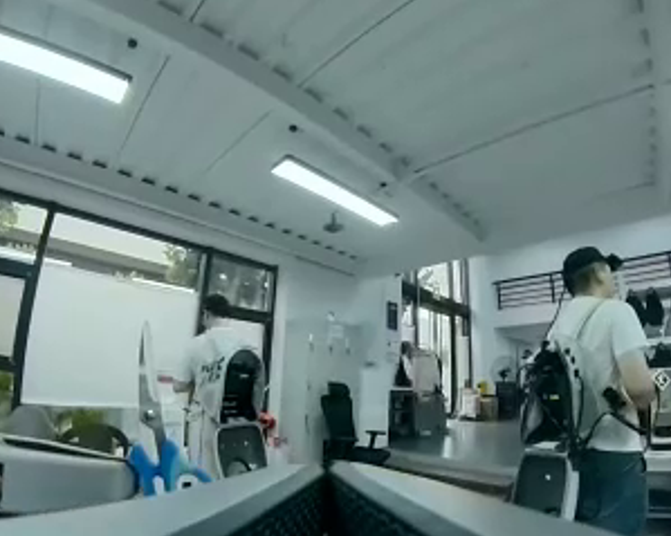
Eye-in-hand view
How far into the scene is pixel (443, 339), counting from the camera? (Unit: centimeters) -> 555.5cm
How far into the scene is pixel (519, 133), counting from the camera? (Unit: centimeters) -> 208.5cm
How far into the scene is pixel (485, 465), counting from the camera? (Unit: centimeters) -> 284.1cm
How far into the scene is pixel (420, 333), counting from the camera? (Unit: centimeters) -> 533.2cm
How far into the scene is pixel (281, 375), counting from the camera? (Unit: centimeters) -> 350.4cm
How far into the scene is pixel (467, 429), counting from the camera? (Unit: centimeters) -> 462.1cm
